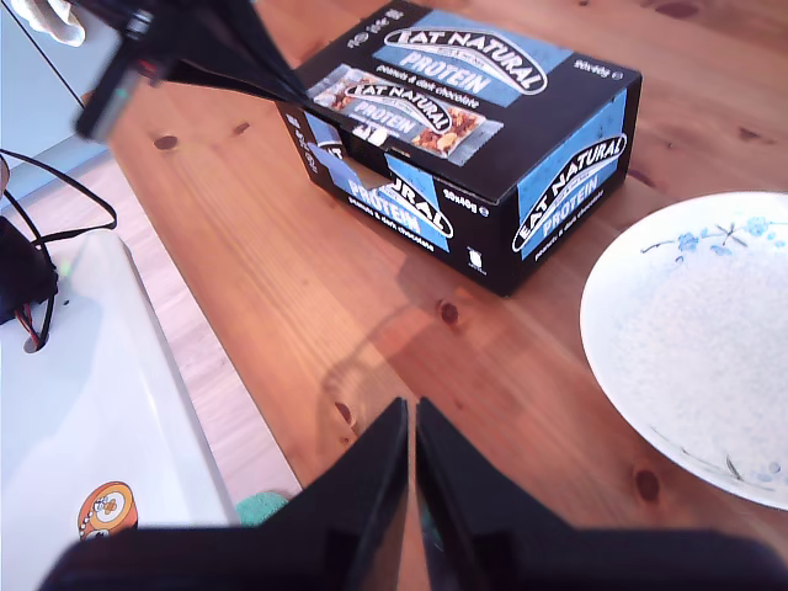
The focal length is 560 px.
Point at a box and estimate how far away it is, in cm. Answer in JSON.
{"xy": [474, 136], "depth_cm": 35.0}
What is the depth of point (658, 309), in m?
0.34
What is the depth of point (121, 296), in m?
0.46
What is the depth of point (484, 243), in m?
0.35
